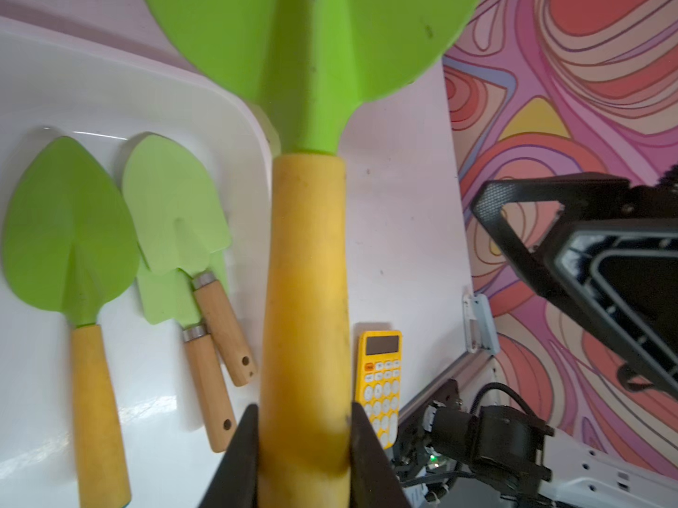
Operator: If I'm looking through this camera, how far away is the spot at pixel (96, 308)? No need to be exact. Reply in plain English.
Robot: That's 0.19 m.
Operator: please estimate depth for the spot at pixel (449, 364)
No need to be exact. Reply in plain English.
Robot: 0.58 m or so.
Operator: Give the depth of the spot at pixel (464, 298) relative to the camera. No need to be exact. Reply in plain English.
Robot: Somewhere near 0.64 m.
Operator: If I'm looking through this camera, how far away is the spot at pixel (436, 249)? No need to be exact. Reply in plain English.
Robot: Maybe 0.58 m.
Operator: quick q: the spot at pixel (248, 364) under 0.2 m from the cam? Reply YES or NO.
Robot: NO
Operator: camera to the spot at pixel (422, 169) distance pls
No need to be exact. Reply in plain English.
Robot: Approximately 0.56 m.
